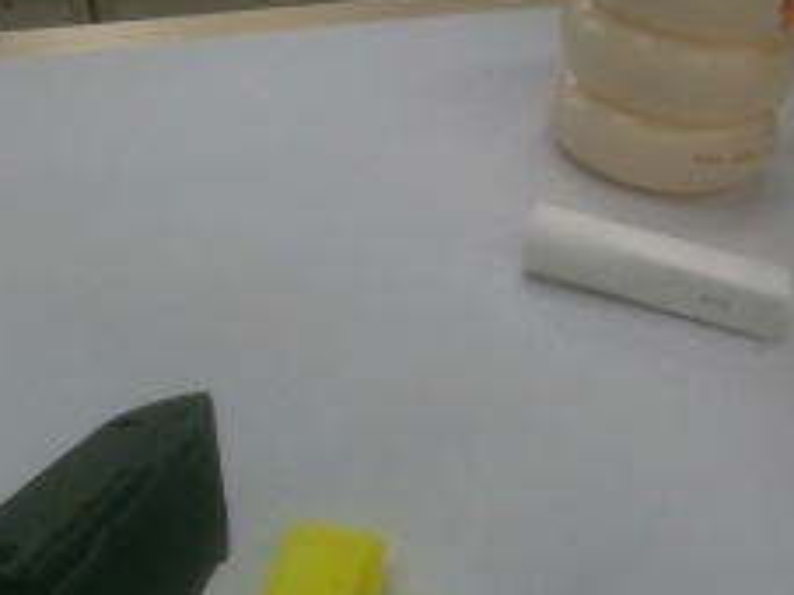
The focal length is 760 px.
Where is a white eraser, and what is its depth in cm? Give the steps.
Pixel: (722, 288)
Edge pixels: (531, 237), (784, 306)
Size in the image = √((784 - 531)² + (306 - 237)²) = 262 px
Actual size ≈ 8.6 cm
Depth = focal length × actual size / size in the image = 760 × 8.6 / 262 = 24.9 cm
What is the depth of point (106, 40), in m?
0.44
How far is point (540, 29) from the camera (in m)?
0.47
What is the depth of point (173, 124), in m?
0.33
